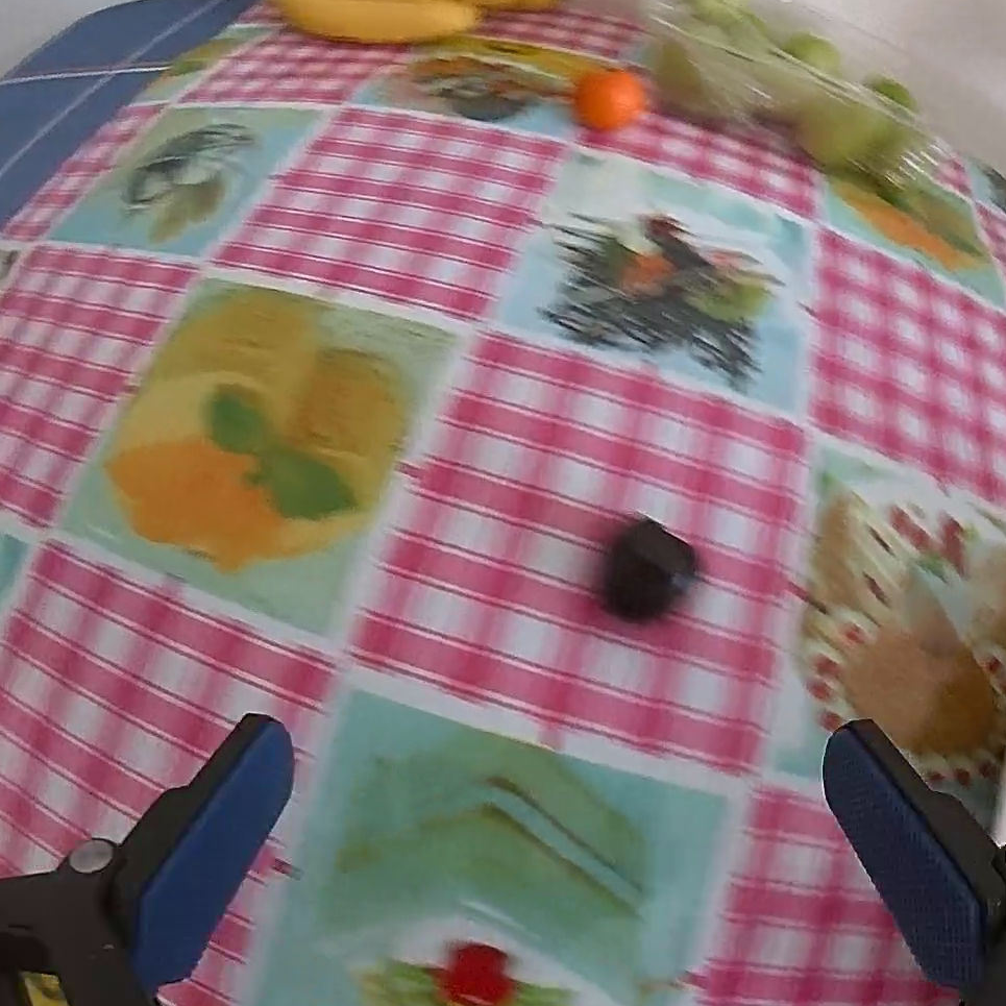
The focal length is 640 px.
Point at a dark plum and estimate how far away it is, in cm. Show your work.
Location: (647, 572)
Opposite edges: (613, 616), (670, 532)
Size in the image = √((670 − 613)² + (616 − 532)²) = 102 px
True size ≈ 2.8 cm
Distance = focal length × true size / size in the image = 640 × 2.8 / 102 = 17.6 cm
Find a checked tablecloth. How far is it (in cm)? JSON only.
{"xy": [428, 216], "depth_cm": 24.0}
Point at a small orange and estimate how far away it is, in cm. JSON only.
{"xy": [611, 98], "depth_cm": 25.0}
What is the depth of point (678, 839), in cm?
16.2
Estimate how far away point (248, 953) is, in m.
0.134
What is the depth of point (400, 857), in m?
0.152
